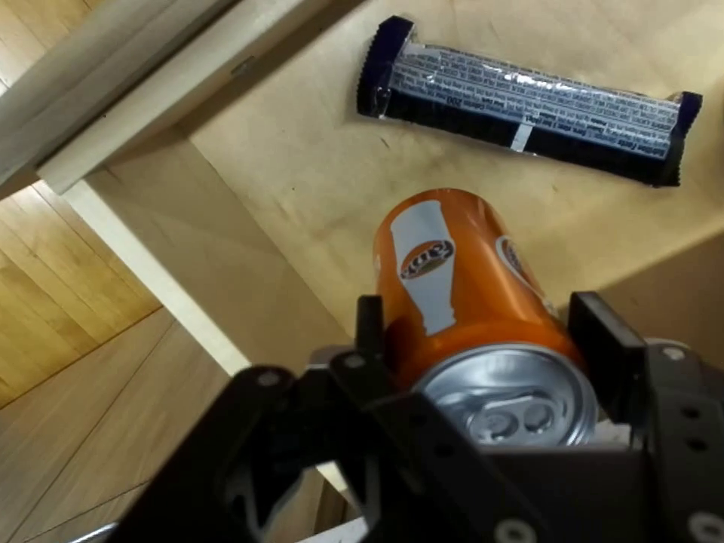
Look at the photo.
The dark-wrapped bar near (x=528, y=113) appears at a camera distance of 24.9 centimeters.
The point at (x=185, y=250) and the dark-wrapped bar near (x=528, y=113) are 16.5 centimeters apart.
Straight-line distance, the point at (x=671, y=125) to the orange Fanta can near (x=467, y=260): 15.2 centimeters.
